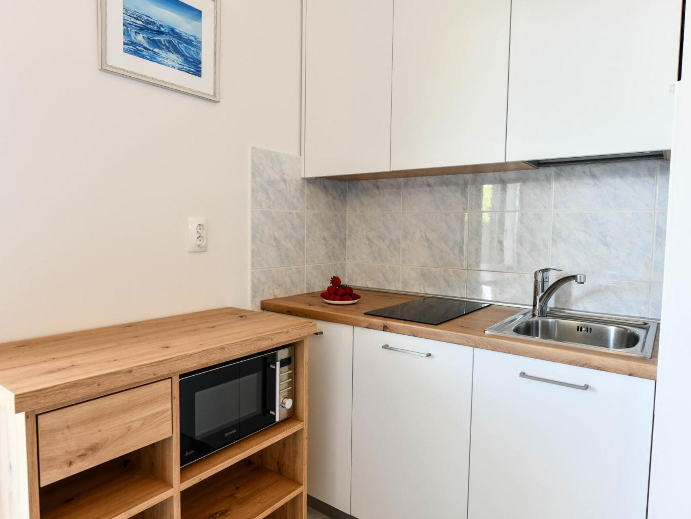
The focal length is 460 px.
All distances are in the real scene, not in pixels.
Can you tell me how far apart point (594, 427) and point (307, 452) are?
0.92 m

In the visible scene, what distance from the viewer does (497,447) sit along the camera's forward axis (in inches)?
59.1

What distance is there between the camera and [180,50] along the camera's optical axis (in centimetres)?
170

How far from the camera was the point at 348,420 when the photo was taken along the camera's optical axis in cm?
187

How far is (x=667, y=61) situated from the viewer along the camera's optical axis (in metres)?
1.38

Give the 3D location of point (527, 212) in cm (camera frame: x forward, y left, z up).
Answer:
(197, -77, 20)

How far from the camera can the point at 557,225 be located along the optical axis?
6.24ft

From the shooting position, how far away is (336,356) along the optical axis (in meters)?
1.88

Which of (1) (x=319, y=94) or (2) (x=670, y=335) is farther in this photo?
(1) (x=319, y=94)

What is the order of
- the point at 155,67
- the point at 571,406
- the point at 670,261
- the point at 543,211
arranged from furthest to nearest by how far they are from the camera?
1. the point at 543,211
2. the point at 155,67
3. the point at 571,406
4. the point at 670,261

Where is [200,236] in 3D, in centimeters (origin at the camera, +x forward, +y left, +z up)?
(180, 57, 9)

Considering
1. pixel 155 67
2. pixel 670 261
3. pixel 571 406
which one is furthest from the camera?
pixel 155 67

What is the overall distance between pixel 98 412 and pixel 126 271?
0.66 metres

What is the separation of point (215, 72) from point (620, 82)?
144 cm

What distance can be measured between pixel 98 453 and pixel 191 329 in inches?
20.0

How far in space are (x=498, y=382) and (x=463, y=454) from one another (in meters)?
0.30

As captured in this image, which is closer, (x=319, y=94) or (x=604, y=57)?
(x=604, y=57)

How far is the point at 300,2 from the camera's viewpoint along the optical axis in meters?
2.19

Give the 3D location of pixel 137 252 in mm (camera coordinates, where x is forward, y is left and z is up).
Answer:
(1611, 735, 23)

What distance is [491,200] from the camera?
2.07 metres

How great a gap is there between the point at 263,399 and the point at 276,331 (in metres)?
0.24

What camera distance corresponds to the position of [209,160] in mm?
1829

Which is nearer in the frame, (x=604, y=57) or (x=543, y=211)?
(x=604, y=57)
